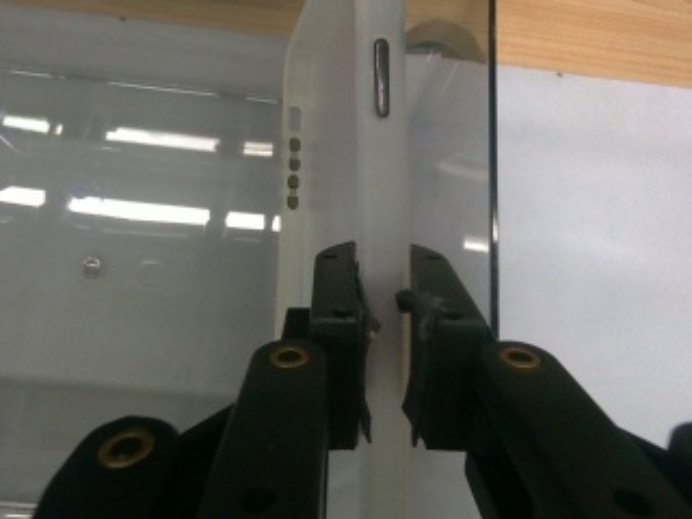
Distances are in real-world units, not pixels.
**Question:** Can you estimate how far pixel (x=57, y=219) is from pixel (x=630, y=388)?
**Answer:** 23.4 centimeters

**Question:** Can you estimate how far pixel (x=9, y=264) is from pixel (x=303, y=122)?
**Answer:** 12.5 centimeters

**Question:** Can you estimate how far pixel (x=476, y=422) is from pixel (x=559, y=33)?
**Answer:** 24.6 centimeters

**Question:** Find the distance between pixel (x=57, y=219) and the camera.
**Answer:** 17.8 centimeters

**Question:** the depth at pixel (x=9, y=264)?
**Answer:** 17.2 centimeters

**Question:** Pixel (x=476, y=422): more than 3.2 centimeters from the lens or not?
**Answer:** yes

